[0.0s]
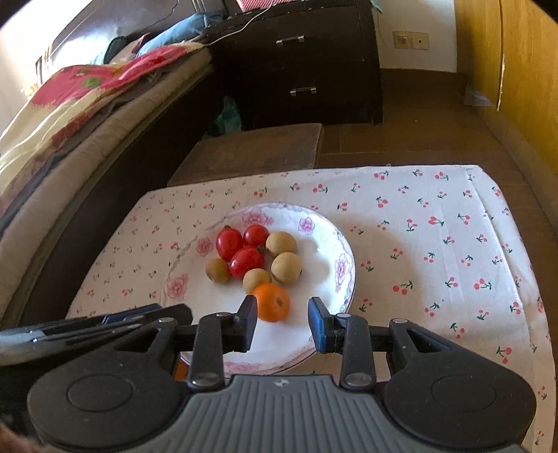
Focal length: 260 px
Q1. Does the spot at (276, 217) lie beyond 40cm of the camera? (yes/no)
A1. no

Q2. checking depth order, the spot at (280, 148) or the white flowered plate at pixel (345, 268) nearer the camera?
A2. the white flowered plate at pixel (345, 268)

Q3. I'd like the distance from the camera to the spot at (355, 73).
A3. 70.0cm

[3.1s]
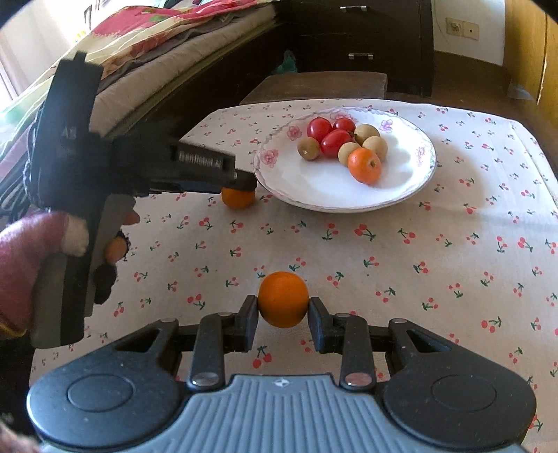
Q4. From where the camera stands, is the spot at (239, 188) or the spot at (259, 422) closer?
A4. the spot at (259, 422)

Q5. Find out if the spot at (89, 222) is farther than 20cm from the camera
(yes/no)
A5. no

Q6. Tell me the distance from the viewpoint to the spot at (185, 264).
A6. 23.5cm

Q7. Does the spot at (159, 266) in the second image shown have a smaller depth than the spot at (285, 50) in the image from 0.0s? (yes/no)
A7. yes

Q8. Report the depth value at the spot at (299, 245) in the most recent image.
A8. 22.0cm

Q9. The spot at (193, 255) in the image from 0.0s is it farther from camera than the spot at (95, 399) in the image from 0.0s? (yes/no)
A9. yes

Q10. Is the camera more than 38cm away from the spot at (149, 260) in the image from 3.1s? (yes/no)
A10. no

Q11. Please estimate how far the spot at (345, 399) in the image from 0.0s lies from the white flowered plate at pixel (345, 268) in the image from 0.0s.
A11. 16.2cm

